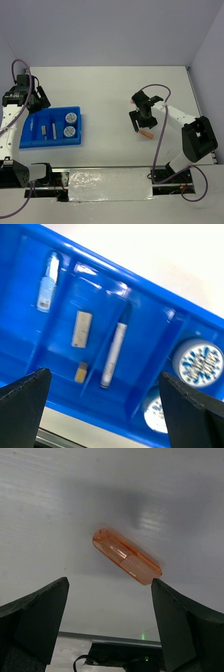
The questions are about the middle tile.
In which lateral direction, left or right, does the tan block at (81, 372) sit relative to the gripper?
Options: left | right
left
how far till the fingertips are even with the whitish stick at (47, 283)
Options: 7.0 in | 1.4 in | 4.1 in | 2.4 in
7.0 in
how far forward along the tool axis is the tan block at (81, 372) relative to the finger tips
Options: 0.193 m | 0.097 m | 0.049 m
0.097 m
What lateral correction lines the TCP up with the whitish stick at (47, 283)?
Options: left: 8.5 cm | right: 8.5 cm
left: 8.5 cm
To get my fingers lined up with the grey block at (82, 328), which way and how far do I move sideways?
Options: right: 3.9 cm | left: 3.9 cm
left: 3.9 cm
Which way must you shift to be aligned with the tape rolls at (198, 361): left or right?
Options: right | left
right
